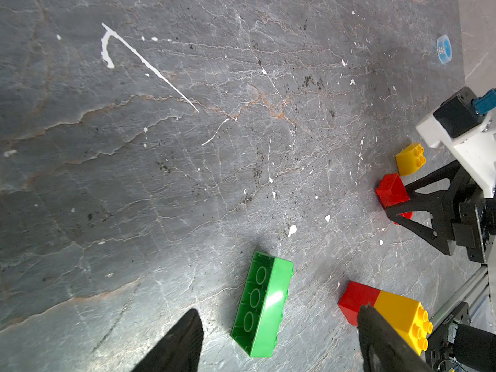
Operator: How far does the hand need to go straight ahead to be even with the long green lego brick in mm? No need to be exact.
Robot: 44
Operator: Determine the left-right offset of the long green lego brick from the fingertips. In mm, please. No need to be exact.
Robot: left by 16
